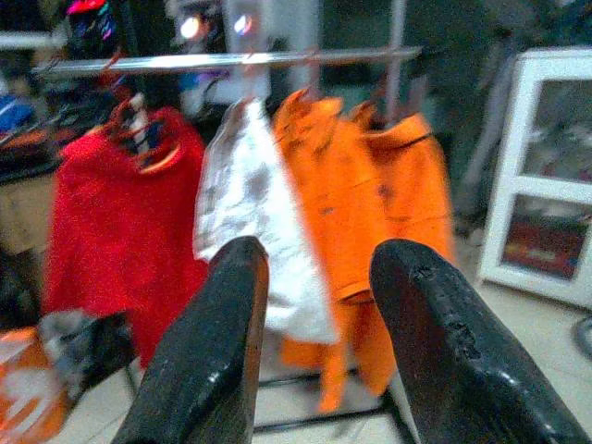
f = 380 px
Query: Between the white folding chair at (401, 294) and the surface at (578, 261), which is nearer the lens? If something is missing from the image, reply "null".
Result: null
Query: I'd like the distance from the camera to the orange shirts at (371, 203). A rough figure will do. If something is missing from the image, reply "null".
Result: 55 cm
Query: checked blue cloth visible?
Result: Nope
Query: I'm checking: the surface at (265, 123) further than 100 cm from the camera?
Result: Nope
